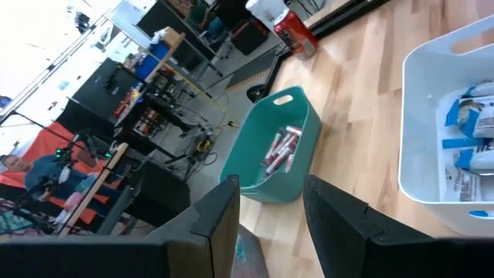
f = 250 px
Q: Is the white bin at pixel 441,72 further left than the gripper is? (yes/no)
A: No
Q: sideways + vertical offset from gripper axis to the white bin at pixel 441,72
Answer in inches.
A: 8.4 inches right and 1.3 inches up
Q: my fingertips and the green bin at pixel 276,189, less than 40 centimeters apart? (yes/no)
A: Yes
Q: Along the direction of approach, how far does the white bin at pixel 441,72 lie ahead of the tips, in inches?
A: About 8.0 inches
